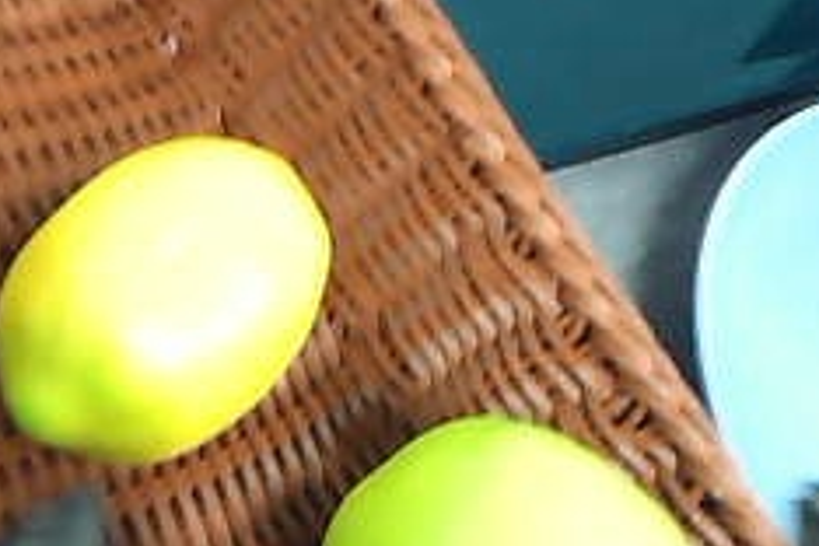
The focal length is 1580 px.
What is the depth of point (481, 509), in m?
0.288
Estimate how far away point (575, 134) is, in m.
0.440
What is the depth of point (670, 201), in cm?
45.0
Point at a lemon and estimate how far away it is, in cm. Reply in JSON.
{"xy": [162, 295], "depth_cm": 29.8}
